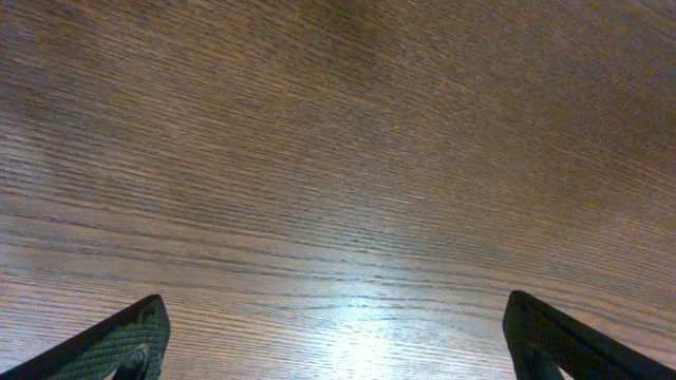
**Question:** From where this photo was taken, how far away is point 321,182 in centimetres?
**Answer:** Looking through the camera, point 321,182 is about 14.1 cm away.

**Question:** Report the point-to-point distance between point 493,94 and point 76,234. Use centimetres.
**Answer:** The actual distance between point 493,94 and point 76,234 is close to 17.5 cm.

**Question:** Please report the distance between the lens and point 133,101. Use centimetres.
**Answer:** The distance from the camera to point 133,101 is 11.8 cm.

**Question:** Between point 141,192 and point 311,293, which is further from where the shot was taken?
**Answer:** Given point 311,293 and point 141,192, the farther one from the lens is point 311,293.

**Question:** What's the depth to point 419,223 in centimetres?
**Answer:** The distance from the camera to point 419,223 is 15.7 cm.

